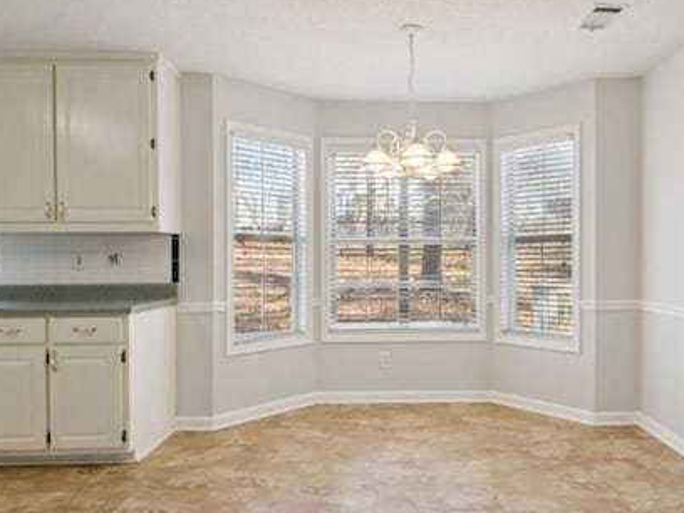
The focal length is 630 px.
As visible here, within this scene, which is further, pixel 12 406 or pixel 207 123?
pixel 207 123

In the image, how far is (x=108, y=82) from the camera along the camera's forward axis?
13.9ft

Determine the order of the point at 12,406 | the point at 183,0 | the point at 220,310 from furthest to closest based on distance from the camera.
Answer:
the point at 220,310, the point at 12,406, the point at 183,0

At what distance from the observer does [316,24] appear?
11.7ft

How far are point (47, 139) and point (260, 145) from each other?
142 cm

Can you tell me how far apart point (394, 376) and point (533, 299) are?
1.32 meters

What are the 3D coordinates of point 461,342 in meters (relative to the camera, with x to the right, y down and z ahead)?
(1.01, 0.73, 5.19)

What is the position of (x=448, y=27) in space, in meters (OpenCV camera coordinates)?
(0.60, -1.29, 3.53)

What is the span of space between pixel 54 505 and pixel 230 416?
1.51 meters

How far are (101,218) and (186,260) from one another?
654 millimetres

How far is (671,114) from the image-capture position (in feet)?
12.7

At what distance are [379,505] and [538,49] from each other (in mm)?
2842

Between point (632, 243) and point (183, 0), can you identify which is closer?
point (183, 0)

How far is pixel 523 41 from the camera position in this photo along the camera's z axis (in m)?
3.70

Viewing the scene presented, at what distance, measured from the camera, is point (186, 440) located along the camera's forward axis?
173 inches

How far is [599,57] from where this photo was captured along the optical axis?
156 inches

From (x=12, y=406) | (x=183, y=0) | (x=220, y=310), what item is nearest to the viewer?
(x=183, y=0)

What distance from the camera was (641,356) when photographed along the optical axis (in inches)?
172

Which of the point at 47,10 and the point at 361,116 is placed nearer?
the point at 47,10

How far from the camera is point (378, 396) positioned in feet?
17.2

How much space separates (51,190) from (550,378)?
3.73 meters

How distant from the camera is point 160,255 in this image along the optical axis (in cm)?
462

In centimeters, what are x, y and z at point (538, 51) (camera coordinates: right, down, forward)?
(125, -130, 388)
